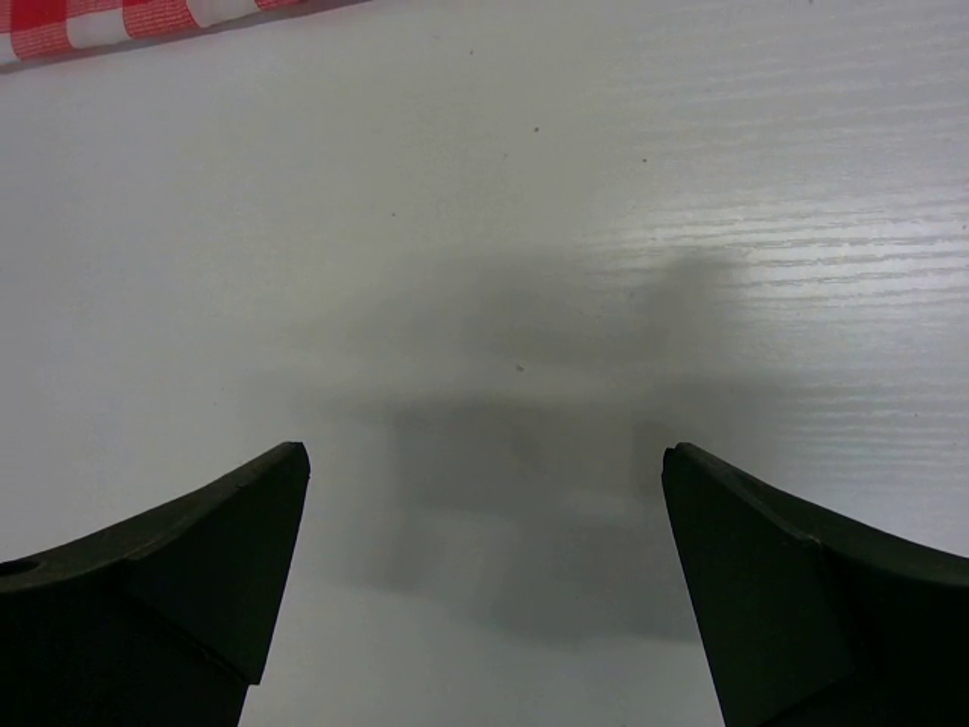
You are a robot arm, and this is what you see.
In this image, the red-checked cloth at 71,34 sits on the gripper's left.
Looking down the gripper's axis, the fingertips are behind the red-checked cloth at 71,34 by 6 inches.
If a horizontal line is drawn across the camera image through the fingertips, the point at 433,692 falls below it.
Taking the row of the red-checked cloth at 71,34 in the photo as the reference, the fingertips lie below it.
